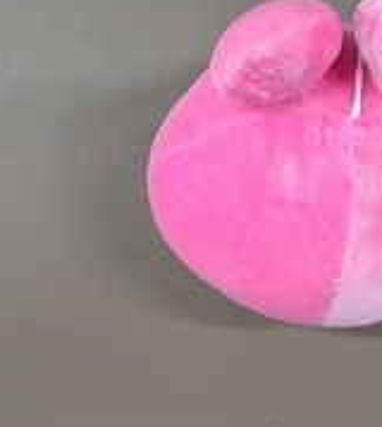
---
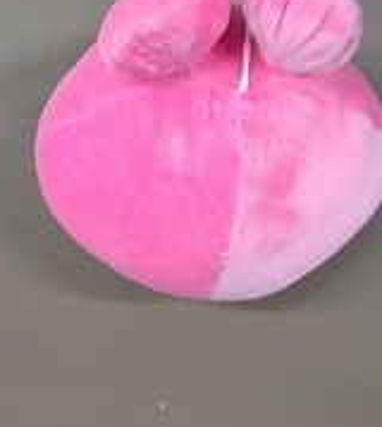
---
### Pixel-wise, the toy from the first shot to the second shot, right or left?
Left

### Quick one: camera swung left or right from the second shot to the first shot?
Left

